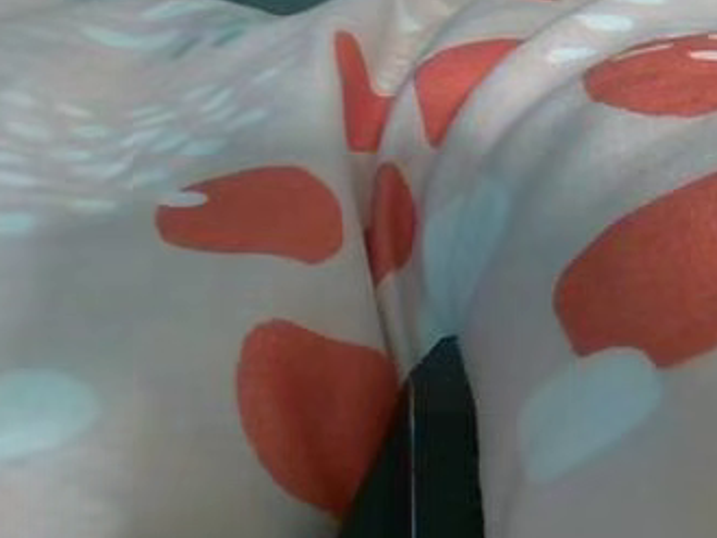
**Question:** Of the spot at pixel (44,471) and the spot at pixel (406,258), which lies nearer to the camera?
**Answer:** spot at pixel (44,471)

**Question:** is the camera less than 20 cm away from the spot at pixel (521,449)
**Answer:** Yes.

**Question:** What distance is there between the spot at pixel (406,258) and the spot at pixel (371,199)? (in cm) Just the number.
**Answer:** 1.7

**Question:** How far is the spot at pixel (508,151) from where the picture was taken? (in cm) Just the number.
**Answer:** 10.8

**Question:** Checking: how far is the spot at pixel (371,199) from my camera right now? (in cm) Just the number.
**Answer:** 13.0

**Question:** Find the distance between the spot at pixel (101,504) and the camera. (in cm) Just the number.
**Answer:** 8.0

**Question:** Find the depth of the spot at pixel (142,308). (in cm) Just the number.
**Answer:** 9.8

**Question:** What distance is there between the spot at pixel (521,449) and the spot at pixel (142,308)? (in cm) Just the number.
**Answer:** 4.7

